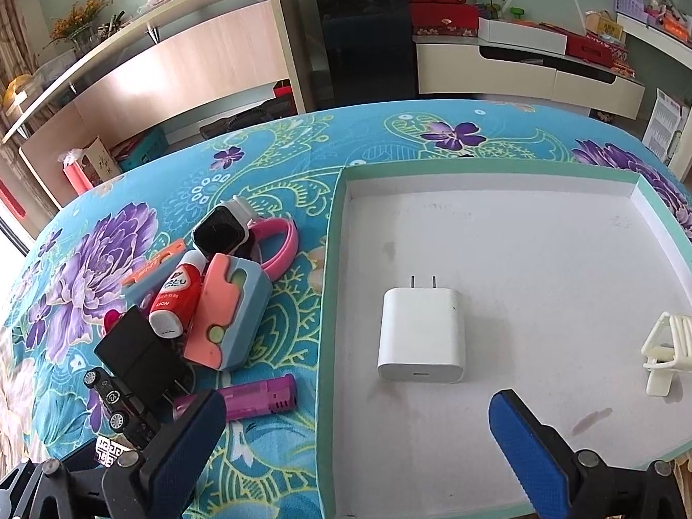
which nearer the white charger or the white tray = white charger
width across the white charger (cm) = 4.0
